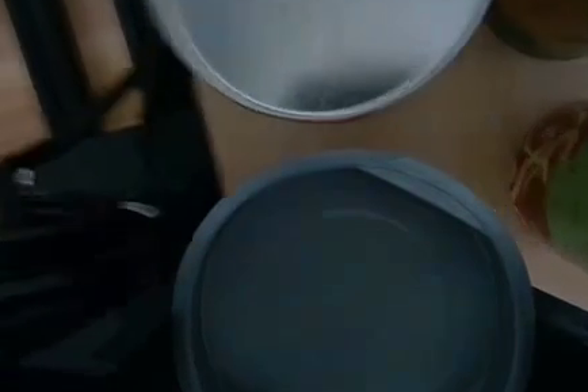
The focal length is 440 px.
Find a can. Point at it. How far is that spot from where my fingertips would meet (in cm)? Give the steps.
Where the fingertips would meet: at (344, 284), depth ~ 11.0 cm
Can: at (351, 304), depth ~ 8.9 cm
Ahead = object depth - fingertip depth = 8.9 - 11.0 = -2.1 cm
Right of the fingertips ~ 0.0 cm
Down from the fingertips ~ 0.0 cm
Total distance = sqrt(ahead**2 + right**2 + down**2) = sqrt((-2.1)**2 + 0.0**2 + 0.0**2) = 2.1 cm
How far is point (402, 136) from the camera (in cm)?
18.3
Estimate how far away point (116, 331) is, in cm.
6.7
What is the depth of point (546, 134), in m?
0.161
